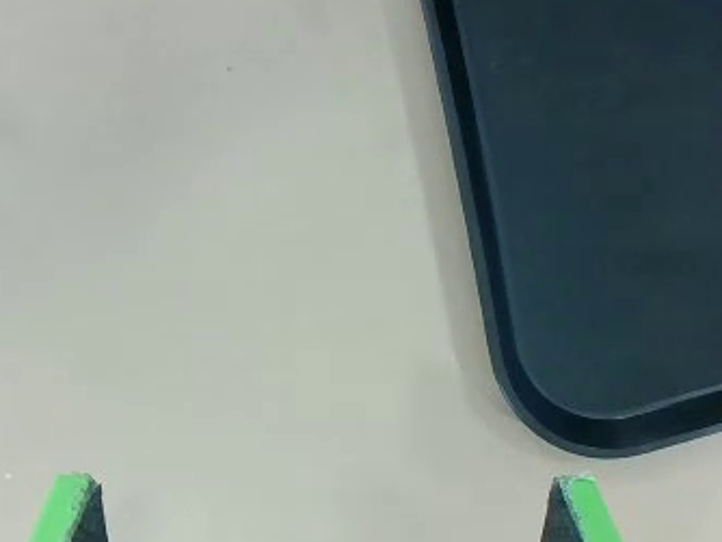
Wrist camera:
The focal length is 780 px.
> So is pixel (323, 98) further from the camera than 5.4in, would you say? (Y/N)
Y.
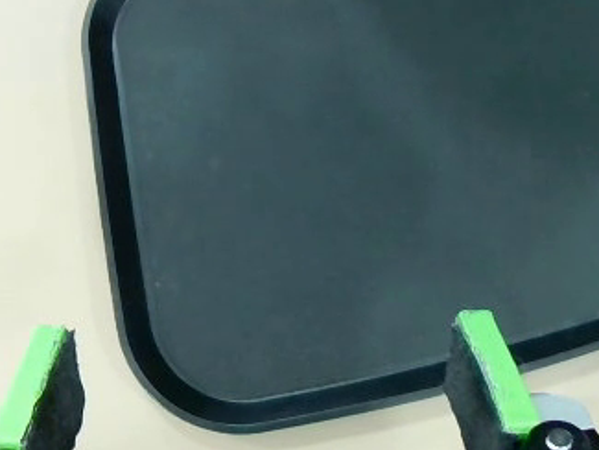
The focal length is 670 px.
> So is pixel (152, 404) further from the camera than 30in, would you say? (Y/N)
N.
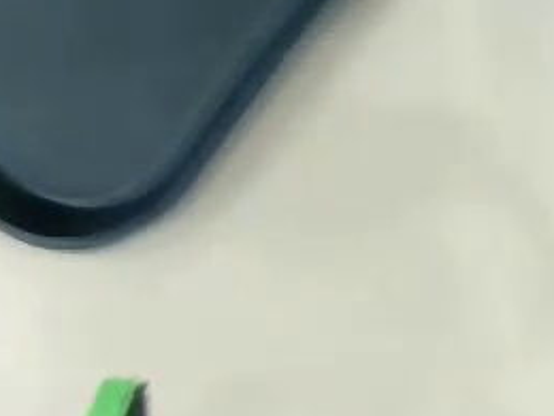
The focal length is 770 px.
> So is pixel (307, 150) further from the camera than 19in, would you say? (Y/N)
N.
